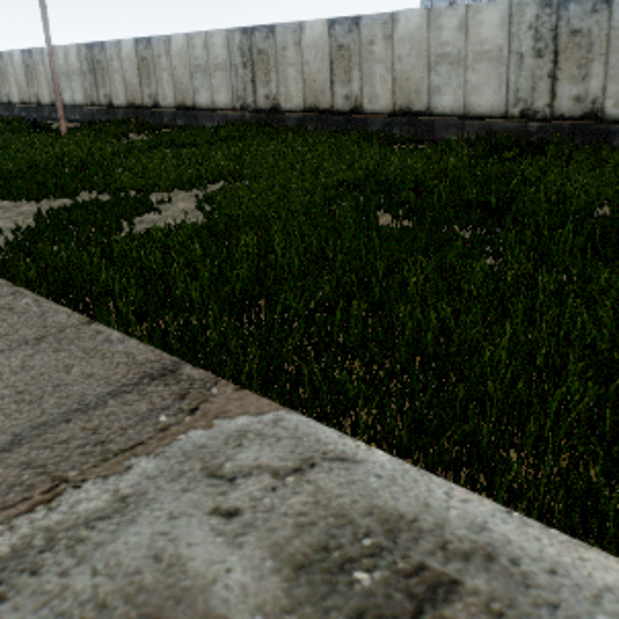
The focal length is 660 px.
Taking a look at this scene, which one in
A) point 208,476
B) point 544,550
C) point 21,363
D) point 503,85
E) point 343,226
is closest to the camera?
point 544,550

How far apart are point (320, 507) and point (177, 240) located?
6851 millimetres

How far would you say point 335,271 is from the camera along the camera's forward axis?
26.8ft

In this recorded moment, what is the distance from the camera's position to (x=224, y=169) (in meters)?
15.8

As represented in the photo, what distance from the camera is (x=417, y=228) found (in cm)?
997

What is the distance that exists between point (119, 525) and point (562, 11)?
53.3ft

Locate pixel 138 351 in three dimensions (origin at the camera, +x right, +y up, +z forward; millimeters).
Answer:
(-1408, -328, 5388)

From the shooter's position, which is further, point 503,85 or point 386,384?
point 503,85

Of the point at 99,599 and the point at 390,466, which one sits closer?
the point at 99,599

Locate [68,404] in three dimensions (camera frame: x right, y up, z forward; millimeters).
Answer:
(-1698, -656, 4631)

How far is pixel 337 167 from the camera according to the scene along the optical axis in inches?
591

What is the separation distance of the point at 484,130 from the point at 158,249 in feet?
38.6

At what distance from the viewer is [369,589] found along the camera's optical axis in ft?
9.83

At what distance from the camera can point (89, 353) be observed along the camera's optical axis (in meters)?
5.40

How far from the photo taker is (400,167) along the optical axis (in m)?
14.6

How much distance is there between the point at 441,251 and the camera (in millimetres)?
8865

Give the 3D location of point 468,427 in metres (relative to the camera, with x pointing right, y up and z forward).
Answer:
(1.19, -0.87, 5.03)

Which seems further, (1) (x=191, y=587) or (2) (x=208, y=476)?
(2) (x=208, y=476)

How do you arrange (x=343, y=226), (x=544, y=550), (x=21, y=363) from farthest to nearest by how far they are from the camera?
(x=343, y=226)
(x=21, y=363)
(x=544, y=550)

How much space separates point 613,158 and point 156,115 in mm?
19543

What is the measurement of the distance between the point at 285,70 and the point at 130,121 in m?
9.09

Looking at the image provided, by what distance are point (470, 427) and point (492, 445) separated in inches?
21.7

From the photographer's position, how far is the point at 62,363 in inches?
207
